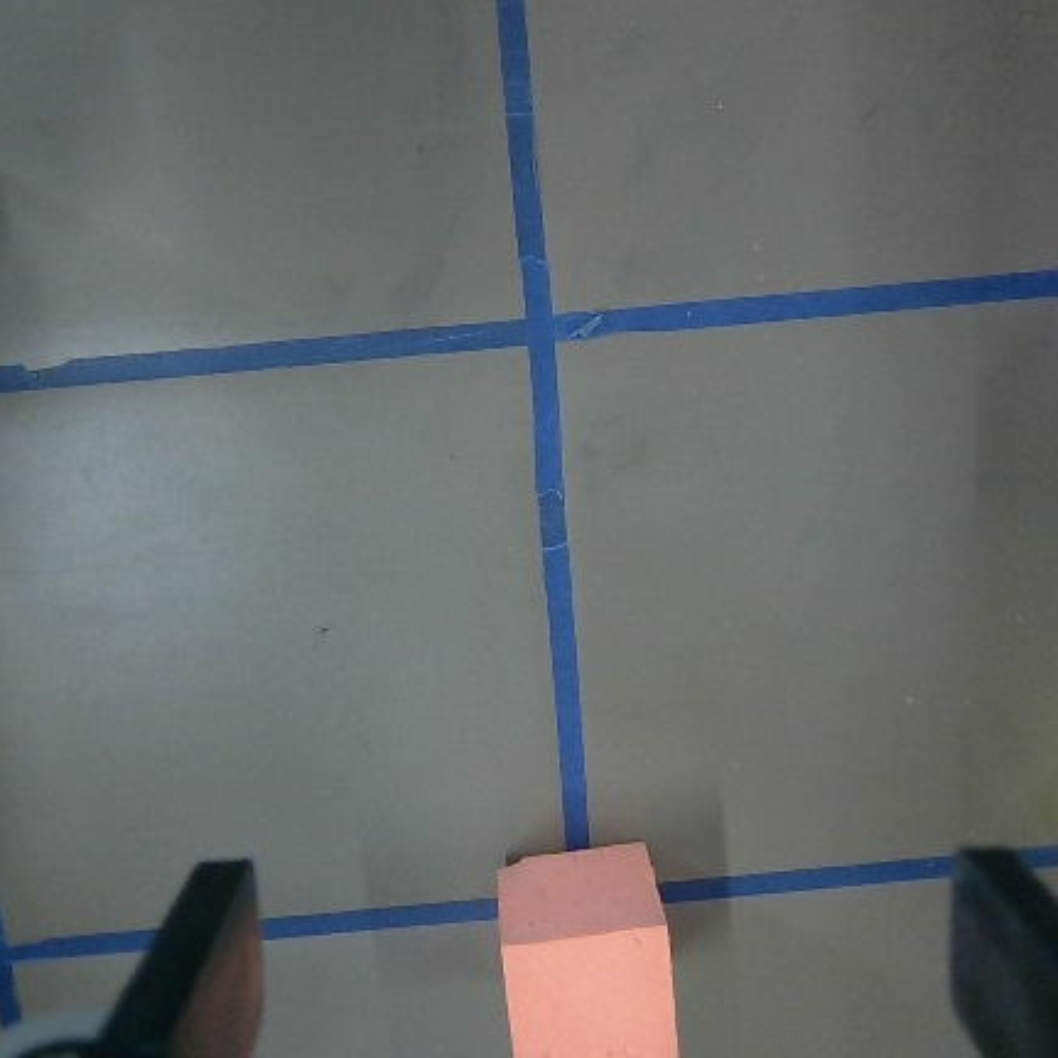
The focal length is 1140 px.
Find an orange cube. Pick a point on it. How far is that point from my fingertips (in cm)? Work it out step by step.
Where the fingertips would meet: at (597, 879), depth ~ 16.0 cm
Orange cube: at (587, 946), depth ~ 41.3 cm
Forward = object depth - fingertip depth = 41.3 - 16.0 = 25.3 cm
Right of the fingertips ~ 1.5 cm
Down from the fingertips ~ 11.5 cm
Distance = sqrt(forward**2 + right**2 + down**2) = sqrt(25.3**2 + 1.5**2 + 11.5**2) = 27.8 cm
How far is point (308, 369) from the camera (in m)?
0.419
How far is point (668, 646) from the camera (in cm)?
44.8
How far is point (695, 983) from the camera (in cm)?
48.3
